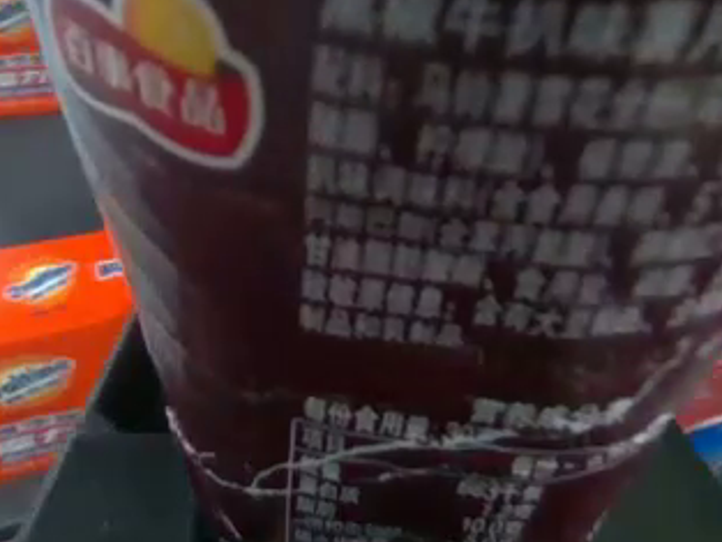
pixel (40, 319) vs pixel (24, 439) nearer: Pixel (40, 319)
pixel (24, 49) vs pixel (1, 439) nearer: Pixel (1, 439)
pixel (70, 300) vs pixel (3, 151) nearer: Pixel (70, 300)
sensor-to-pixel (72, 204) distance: 39 centimeters
